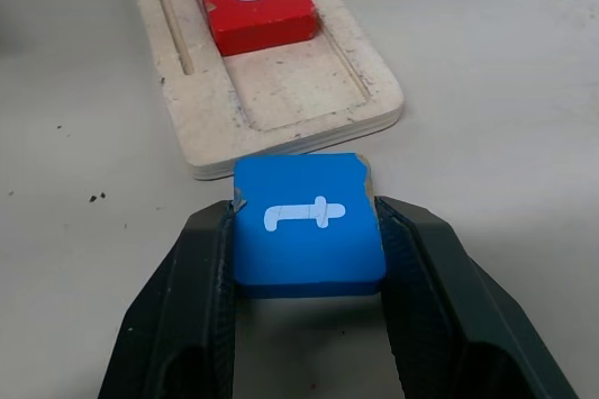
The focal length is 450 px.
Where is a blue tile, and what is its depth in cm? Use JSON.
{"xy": [308, 242], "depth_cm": 8.7}
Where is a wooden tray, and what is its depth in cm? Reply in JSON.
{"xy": [306, 96], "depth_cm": 11.9}
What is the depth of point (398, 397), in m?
0.079
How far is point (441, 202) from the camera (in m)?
0.101
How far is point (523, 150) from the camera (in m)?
0.106
